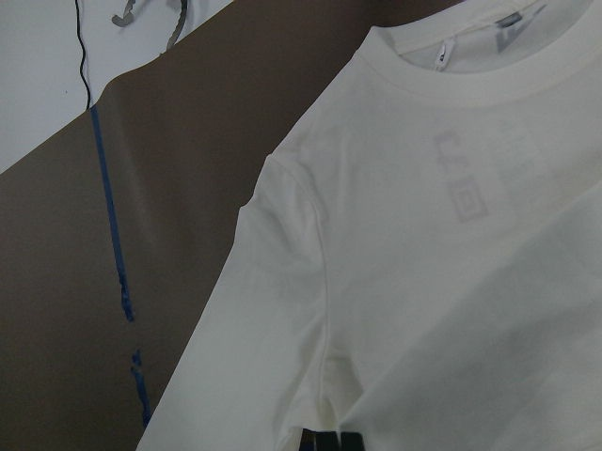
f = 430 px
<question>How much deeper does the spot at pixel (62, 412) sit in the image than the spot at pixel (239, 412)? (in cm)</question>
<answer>9.5</answer>
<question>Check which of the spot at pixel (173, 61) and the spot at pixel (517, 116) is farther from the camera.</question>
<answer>spot at pixel (173, 61)</answer>
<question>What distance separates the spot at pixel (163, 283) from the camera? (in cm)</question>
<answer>40.5</answer>
